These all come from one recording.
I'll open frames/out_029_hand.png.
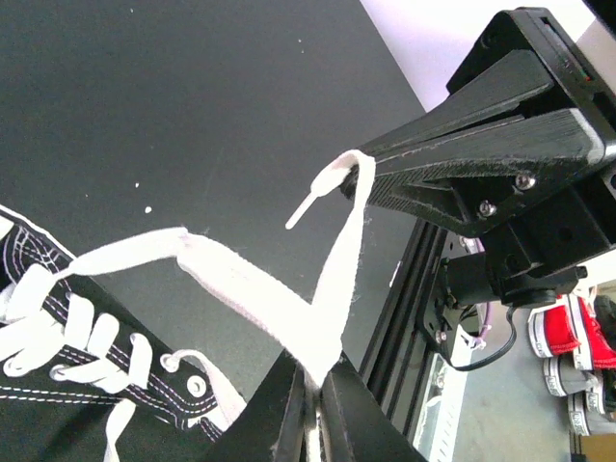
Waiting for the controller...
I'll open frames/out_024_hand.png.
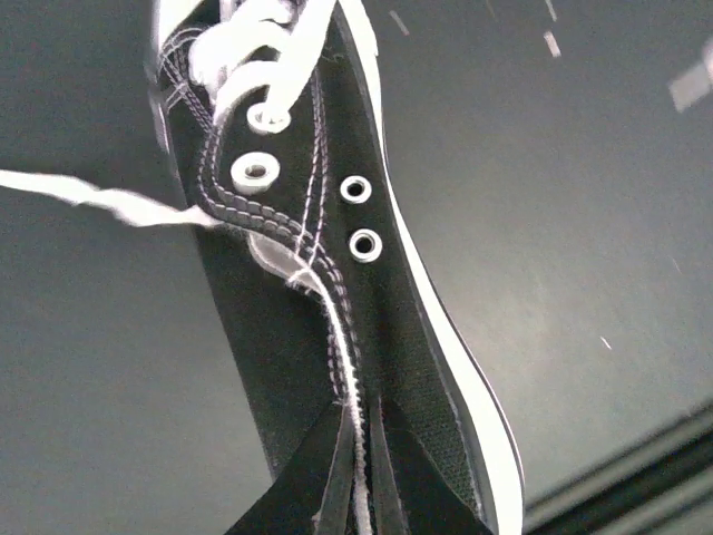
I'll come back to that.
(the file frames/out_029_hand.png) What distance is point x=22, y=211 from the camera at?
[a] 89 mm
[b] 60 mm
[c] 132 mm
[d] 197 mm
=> [d] 197 mm
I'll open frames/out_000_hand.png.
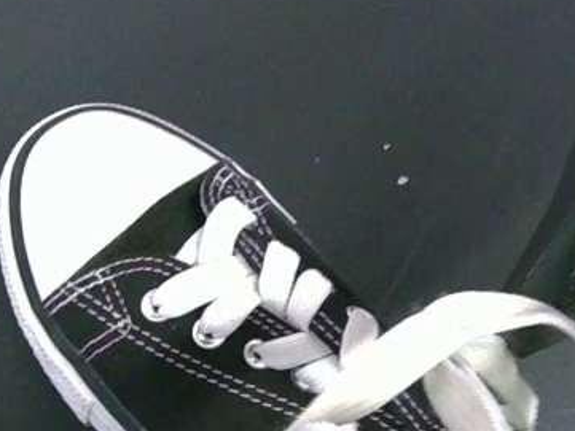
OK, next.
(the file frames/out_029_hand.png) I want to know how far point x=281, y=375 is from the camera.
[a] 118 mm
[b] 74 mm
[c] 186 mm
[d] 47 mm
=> [b] 74 mm
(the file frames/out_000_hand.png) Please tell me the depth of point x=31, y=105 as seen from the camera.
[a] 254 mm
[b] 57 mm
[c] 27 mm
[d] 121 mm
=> [a] 254 mm
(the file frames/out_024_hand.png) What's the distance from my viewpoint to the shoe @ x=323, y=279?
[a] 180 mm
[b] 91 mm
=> [b] 91 mm
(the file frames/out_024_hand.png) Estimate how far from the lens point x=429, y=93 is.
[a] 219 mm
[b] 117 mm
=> [a] 219 mm
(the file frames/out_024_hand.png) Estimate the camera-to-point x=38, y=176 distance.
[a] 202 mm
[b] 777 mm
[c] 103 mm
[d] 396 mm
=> [a] 202 mm
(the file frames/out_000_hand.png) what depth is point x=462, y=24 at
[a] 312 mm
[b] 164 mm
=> [a] 312 mm
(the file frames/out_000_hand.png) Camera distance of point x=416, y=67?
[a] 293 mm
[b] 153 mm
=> [a] 293 mm
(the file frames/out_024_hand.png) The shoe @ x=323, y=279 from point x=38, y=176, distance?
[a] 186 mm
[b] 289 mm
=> [a] 186 mm
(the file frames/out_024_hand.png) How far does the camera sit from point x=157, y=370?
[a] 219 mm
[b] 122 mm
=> [a] 219 mm
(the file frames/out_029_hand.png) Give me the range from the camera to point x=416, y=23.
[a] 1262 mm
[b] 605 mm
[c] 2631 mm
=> [b] 605 mm
